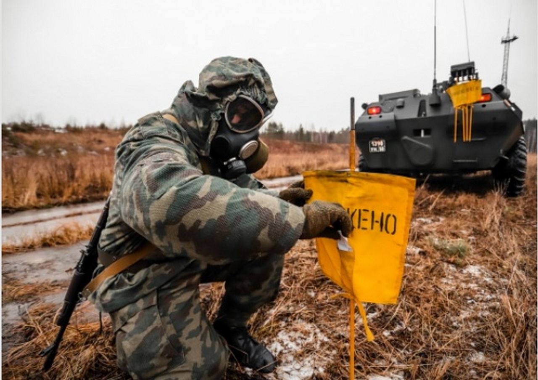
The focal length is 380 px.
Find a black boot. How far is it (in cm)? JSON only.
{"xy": [246, 348], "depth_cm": 132.0}
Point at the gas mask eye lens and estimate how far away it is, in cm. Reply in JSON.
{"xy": [243, 115], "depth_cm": 122.3}
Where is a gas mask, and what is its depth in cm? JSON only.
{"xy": [239, 139], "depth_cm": 123.4}
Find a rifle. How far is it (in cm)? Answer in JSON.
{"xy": [76, 286], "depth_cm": 123.9}
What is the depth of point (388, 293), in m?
1.000
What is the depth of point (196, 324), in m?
1.107
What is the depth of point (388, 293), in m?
1.000
